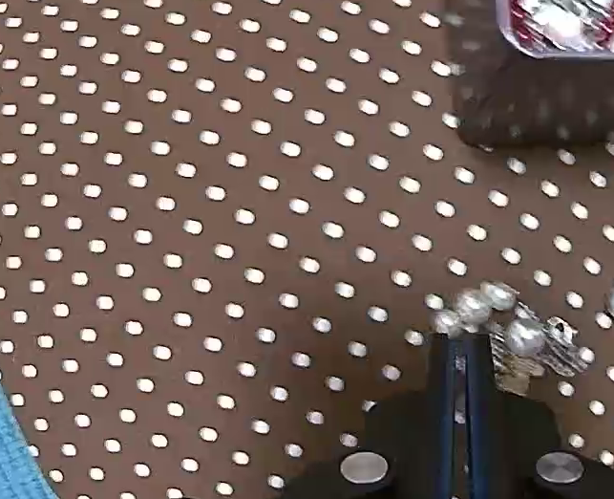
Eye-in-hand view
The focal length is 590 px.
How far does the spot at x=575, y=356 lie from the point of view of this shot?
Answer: 157 mm from the camera.
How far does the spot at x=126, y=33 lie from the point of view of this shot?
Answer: 183 mm from the camera.
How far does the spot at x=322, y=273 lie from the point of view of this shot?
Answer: 169 mm from the camera.
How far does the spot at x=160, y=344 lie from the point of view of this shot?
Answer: 172 mm from the camera.
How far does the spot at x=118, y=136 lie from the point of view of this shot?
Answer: 179 mm from the camera.
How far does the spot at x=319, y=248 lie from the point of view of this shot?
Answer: 169 mm from the camera.
